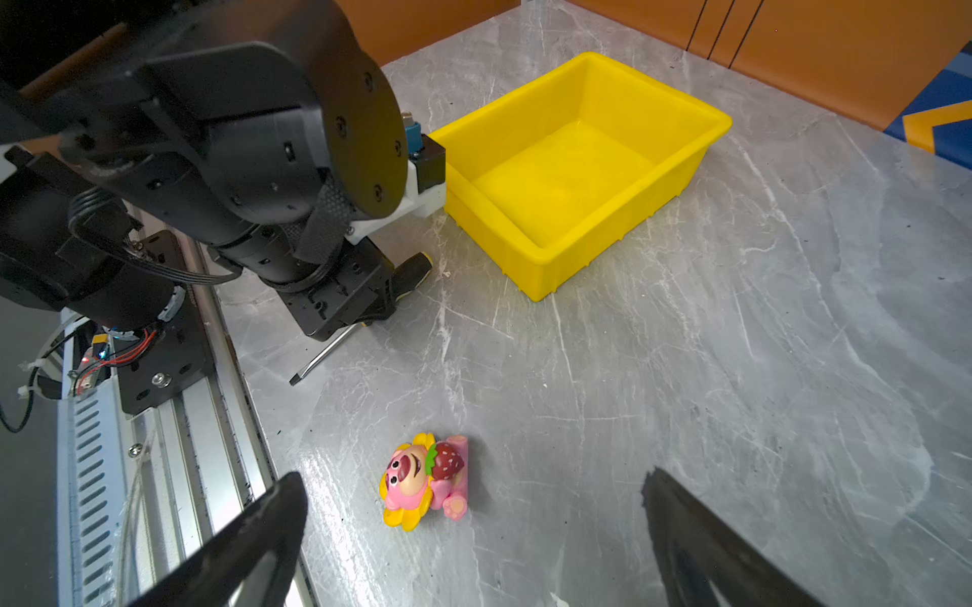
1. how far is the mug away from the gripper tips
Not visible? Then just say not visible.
not visible
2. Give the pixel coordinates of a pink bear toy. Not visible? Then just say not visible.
<426, 478>
